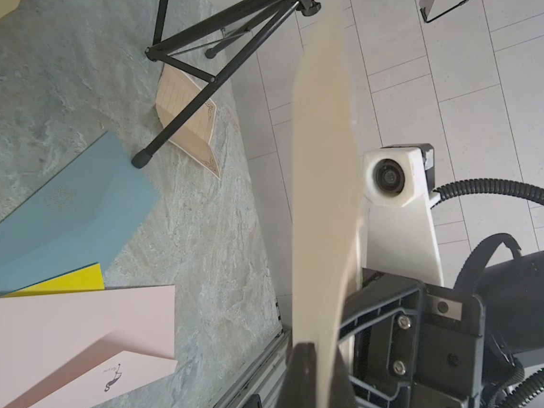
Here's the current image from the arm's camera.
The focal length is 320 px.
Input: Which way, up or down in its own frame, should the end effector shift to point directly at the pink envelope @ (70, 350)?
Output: down
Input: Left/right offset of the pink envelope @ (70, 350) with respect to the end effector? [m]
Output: 0.257 m to the left
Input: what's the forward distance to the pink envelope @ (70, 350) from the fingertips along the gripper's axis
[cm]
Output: 15.5 cm
